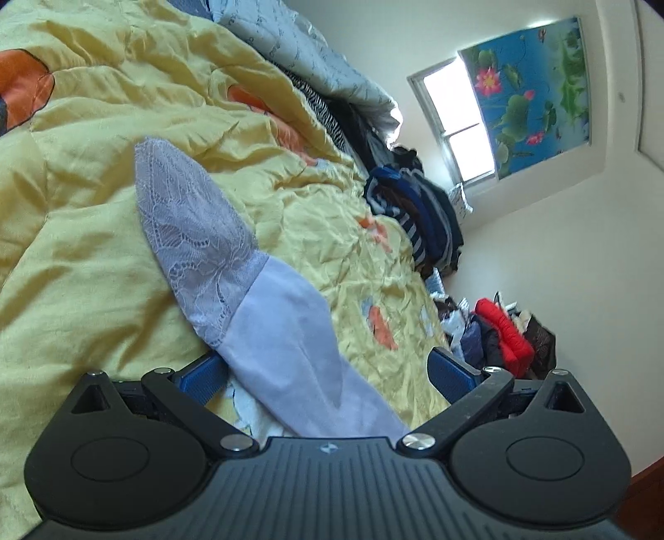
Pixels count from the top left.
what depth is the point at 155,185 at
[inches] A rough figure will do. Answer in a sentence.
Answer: The point at 155,185 is at a depth of 5 inches.
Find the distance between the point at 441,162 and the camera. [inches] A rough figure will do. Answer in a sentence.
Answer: The distance between the lens and the point at 441,162 is 85 inches.
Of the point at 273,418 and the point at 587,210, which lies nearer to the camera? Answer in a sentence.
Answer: Between the point at 273,418 and the point at 587,210, the one closer to the camera is the point at 273,418.
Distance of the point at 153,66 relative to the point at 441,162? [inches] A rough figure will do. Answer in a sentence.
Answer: The direct distance between the point at 441,162 and the point at 153,66 works out to 92 inches.
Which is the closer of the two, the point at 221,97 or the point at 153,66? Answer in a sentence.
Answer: Of the point at 221,97 and the point at 153,66, the one in front from the camera's view is the point at 153,66.
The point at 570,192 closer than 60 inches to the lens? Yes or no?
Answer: no
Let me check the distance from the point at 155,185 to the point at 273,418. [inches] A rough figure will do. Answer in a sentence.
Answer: Between the point at 155,185 and the point at 273,418, the distance is 5 inches.
